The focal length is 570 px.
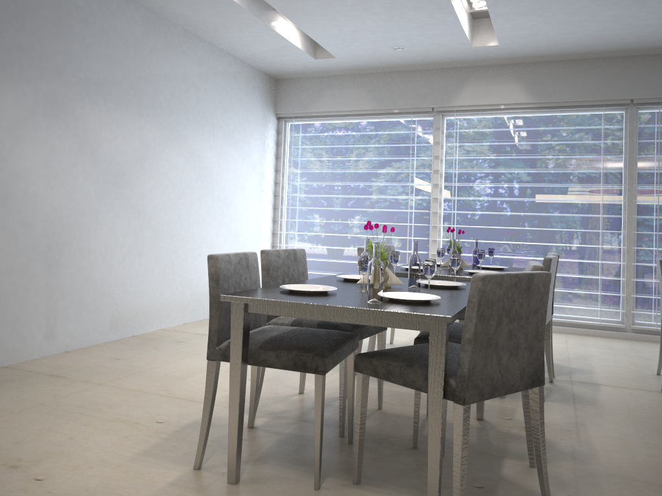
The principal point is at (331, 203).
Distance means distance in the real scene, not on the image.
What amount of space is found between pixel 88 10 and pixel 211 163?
175 centimetres

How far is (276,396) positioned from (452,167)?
3487 mm

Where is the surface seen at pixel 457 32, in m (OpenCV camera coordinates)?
(1.03, -1.39, 4.66)

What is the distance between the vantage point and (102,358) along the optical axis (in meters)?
3.57

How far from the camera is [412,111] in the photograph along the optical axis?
583cm

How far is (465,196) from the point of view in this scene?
18.7 ft

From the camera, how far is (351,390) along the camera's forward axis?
2320 mm

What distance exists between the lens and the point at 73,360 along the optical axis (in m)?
3.51

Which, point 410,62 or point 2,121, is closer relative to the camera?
point 2,121

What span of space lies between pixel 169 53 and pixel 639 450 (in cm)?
410

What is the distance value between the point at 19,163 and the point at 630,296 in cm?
491

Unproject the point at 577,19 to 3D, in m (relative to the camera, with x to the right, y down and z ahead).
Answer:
(1.84, -1.38, 4.27)

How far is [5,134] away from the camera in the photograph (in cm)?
328

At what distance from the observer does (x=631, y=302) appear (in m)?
5.05

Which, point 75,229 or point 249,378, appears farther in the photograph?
point 75,229

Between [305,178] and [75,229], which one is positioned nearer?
[75,229]

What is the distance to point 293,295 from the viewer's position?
1993mm

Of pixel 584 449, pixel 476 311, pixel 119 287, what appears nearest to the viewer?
pixel 476 311

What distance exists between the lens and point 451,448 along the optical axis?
231 cm

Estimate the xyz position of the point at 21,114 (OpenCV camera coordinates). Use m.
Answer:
(-1.83, -0.52, 3.38)

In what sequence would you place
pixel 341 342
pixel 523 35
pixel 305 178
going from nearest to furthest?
pixel 341 342 < pixel 523 35 < pixel 305 178

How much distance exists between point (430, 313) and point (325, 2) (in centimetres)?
306

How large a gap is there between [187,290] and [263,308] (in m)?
3.20
